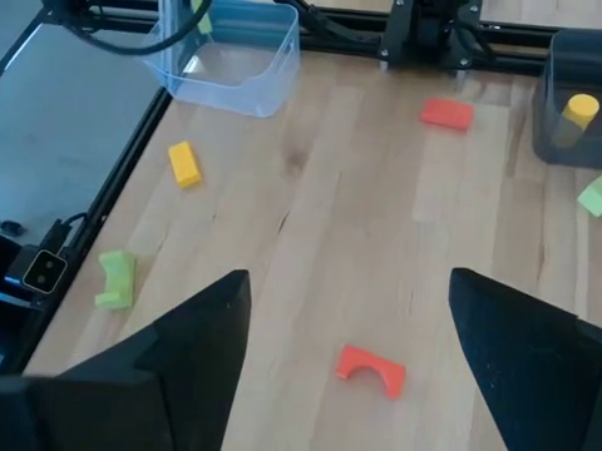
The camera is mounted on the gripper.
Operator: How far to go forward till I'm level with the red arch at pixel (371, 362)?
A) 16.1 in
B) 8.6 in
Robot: B) 8.6 in
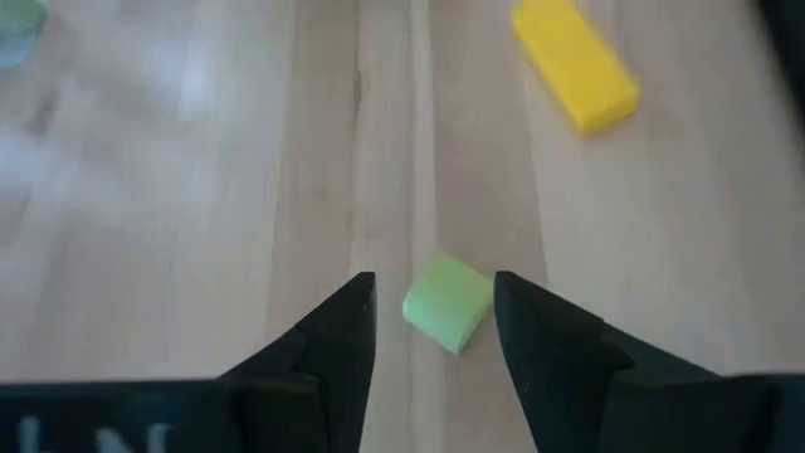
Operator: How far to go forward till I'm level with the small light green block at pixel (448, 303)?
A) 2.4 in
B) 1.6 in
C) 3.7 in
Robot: A) 2.4 in
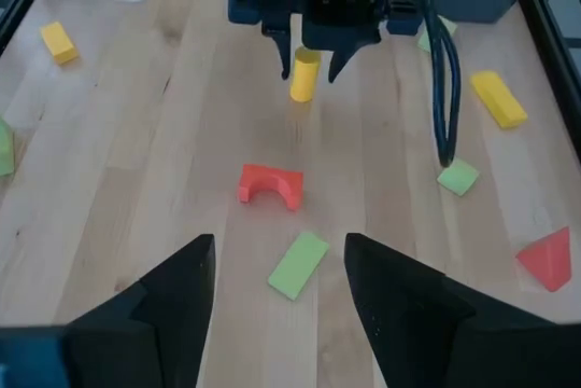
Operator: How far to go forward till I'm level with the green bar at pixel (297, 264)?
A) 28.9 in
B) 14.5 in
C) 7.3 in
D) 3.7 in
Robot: C) 7.3 in
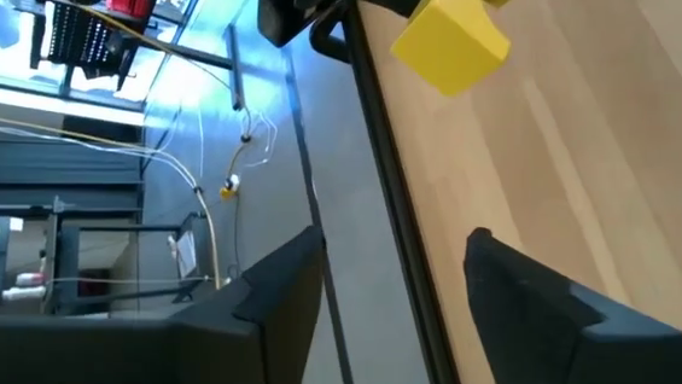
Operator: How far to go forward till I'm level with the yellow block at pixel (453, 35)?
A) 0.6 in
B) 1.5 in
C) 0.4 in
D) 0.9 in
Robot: B) 1.5 in
